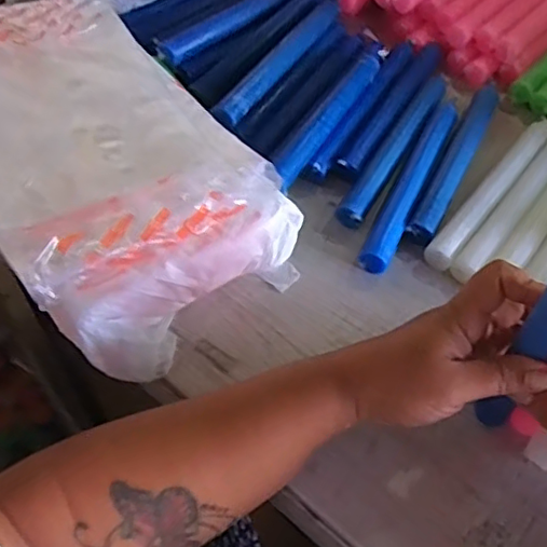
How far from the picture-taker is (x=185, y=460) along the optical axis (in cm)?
34.0

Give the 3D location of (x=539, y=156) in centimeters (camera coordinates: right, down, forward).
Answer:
(22.8, -9.9, 52.7)

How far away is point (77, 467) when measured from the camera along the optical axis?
1.094 ft

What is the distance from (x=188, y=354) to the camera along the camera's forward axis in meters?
0.429

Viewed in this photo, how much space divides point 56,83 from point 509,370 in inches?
15.50

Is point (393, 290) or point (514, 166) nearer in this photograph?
point (393, 290)

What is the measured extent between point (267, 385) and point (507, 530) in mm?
168

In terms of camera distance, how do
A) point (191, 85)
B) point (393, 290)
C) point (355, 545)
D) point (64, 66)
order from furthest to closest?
point (191, 85) > point (64, 66) > point (393, 290) > point (355, 545)

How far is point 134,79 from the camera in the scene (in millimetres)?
500

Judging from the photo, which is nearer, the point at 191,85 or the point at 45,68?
the point at 45,68

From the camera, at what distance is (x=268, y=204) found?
43.7 cm

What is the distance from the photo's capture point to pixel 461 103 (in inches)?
22.86

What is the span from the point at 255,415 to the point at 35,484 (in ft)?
0.383

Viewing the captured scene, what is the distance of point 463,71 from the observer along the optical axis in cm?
60.5

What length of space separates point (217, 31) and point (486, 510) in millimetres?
463

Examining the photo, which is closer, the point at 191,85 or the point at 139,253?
the point at 139,253

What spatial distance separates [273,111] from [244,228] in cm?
16.8

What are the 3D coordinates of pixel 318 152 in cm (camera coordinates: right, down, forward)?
(3.7, -9.8, 51.0)

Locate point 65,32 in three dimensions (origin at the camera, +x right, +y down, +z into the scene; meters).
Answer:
(-0.171, -0.198, 0.529)

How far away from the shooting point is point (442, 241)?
0.465 meters

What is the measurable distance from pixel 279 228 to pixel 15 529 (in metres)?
0.245

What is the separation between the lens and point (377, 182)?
502mm

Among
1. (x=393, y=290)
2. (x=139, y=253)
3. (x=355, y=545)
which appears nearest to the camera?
(x=355, y=545)
